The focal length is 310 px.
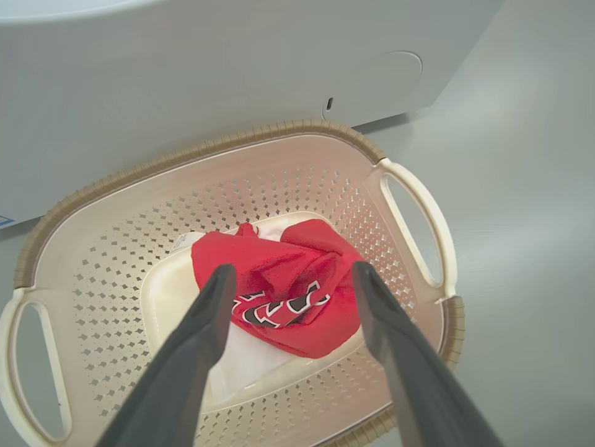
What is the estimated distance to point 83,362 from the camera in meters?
0.22

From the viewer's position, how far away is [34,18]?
0.456 feet

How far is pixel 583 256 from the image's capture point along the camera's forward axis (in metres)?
0.36

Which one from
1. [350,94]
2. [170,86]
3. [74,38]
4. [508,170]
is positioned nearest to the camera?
[74,38]

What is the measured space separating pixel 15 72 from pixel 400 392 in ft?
0.78

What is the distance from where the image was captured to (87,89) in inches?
7.37

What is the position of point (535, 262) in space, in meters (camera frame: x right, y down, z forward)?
(0.277, 0.046, 0.356)

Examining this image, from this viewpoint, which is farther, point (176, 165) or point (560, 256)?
point (560, 256)

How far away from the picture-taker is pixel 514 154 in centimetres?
39.8

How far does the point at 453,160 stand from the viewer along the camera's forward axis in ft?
1.27

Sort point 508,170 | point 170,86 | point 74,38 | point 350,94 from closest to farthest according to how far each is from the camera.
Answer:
point 74,38
point 170,86
point 350,94
point 508,170

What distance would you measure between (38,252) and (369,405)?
0.25 meters

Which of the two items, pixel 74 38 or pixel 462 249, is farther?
pixel 462 249

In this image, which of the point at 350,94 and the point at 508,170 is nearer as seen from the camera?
the point at 350,94

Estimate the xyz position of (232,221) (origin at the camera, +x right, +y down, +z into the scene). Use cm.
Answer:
(-6.8, -0.1, 31.6)

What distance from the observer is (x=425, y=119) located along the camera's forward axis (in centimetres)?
40.2

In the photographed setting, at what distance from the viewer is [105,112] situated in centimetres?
21.1

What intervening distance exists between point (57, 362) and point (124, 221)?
4.19 inches

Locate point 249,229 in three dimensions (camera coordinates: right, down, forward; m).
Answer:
(-0.050, 0.007, 0.312)

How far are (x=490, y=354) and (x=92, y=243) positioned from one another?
0.40m

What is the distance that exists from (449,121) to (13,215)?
515 mm

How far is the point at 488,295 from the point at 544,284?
72 millimetres

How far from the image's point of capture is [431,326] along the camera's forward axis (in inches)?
8.25
